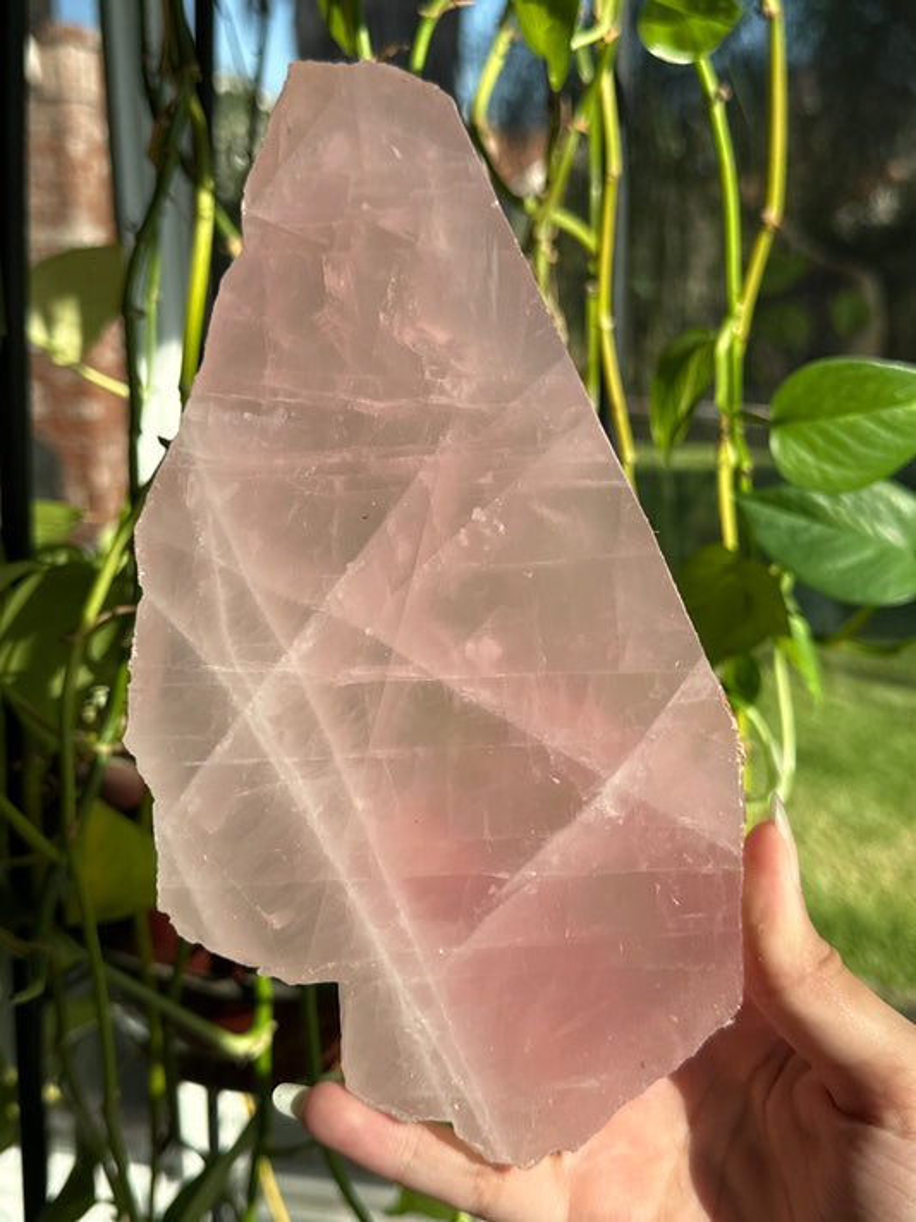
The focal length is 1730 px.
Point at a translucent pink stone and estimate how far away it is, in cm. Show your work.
Pixel: (430, 650)
Endpoints: (301, 66), (533, 1157)
Size in pixels = sqrt((533 - 301)^2 + (1157 - 66)^2) = 1115 px
Physical size ≈ 22.5 cm
Depth = focal length * physical size / size in pixels = 1730 * 22.5 / 1115 = 34.9 cm
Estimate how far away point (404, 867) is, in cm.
35.5
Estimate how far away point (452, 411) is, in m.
0.346
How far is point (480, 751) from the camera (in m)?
0.350
